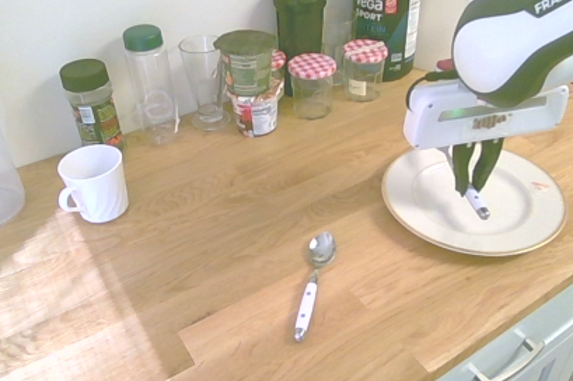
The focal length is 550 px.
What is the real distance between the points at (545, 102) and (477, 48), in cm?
23.9
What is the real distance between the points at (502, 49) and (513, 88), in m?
0.035
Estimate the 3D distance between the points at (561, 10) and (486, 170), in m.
0.334
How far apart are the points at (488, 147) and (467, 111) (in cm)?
7.5
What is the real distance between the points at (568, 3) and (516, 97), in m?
0.091
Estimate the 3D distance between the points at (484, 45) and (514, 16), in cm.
3.5
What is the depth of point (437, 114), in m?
0.644
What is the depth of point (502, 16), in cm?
45.1
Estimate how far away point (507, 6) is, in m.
0.448
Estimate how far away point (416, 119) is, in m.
0.641
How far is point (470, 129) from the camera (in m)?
0.664
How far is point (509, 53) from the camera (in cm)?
45.2
